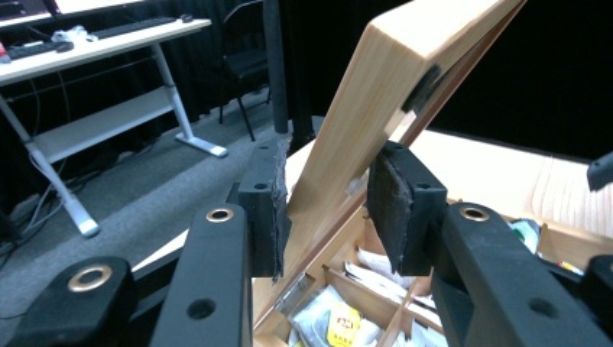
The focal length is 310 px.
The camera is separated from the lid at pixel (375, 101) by 73 mm.
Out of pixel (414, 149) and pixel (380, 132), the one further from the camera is pixel (414, 149).
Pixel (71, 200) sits 1607 mm from the camera.
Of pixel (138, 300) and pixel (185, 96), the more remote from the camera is pixel (185, 96).
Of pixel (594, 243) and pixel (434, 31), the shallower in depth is pixel (434, 31).
